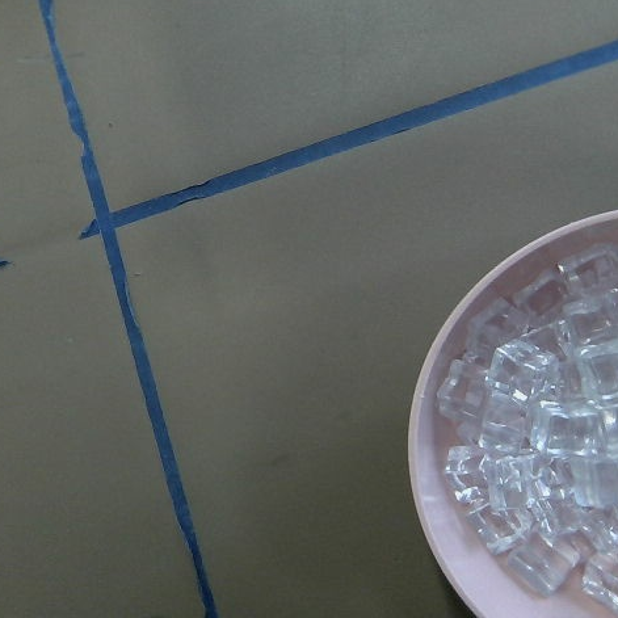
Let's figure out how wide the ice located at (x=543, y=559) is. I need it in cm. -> 3 cm
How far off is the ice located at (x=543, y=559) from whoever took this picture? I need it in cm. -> 30 cm
